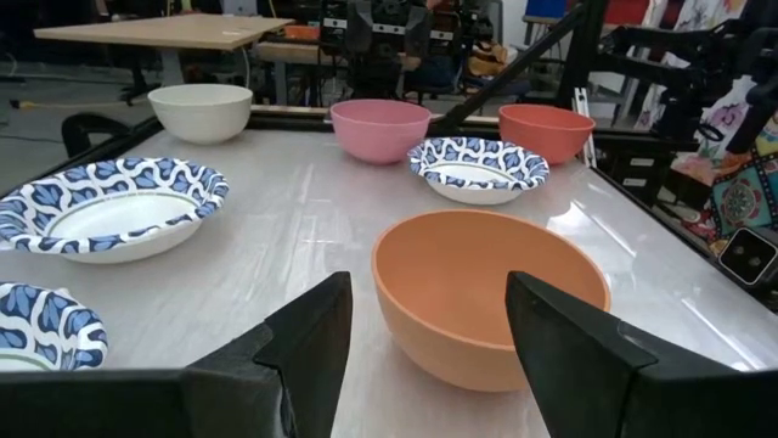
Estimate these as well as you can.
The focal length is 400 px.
### what sideways move puts the gripper in line with the orange bowl seen at x=446, y=254? I need it in centimeters. Leave out the unit. Count right as positive.
3.5

